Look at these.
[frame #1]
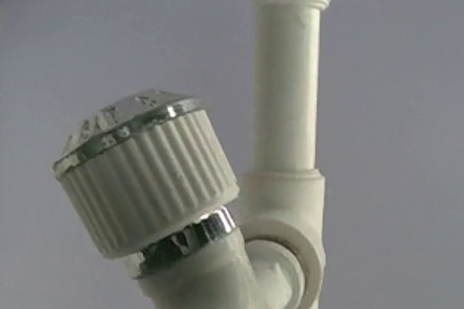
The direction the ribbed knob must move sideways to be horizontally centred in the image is right.
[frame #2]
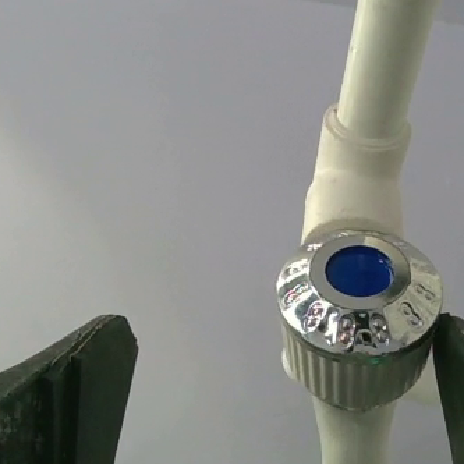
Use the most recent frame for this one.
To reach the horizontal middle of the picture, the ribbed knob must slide left.
